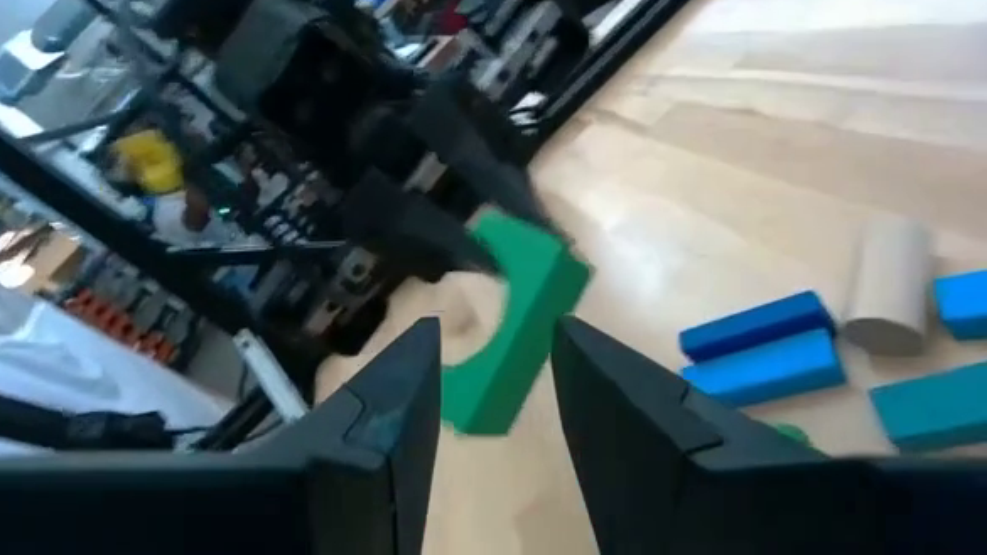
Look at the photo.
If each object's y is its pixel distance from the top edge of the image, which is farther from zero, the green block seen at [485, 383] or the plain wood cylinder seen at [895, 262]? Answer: the green block
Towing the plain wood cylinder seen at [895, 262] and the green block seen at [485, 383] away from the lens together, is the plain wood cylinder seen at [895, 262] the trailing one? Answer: no
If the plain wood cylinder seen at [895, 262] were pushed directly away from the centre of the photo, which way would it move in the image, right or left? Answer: right
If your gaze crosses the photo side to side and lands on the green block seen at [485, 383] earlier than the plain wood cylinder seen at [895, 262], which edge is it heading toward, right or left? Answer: right
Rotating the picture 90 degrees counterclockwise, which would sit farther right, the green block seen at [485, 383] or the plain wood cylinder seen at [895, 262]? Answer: the green block
